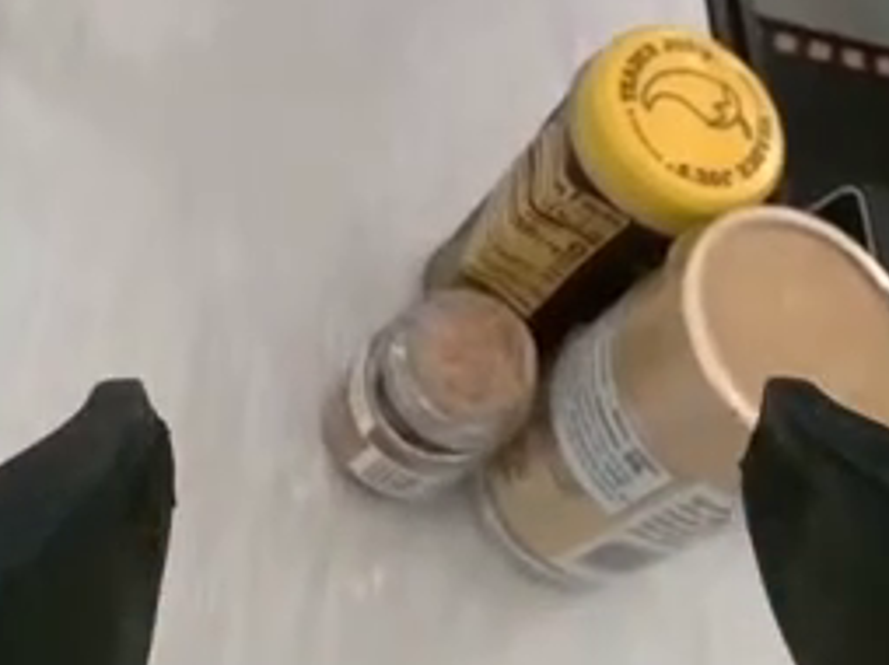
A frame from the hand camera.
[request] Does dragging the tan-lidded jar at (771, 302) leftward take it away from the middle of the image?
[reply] No
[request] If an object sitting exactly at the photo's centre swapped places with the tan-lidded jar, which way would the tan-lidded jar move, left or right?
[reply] Left
